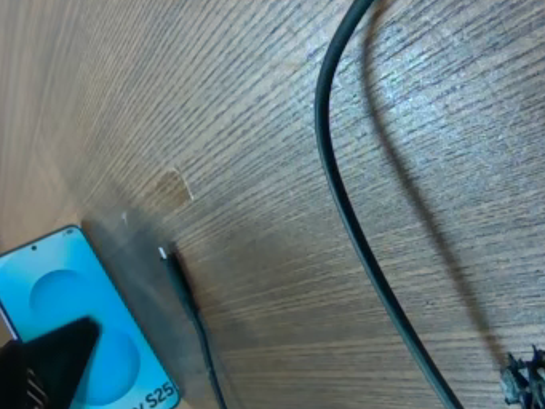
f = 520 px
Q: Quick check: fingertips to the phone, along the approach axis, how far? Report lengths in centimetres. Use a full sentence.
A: For the fingertips to be even with the phone, the arm must advance 20.8 cm.
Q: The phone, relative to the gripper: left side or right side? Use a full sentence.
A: Horizontally, the phone is offset from the gripper to the left.
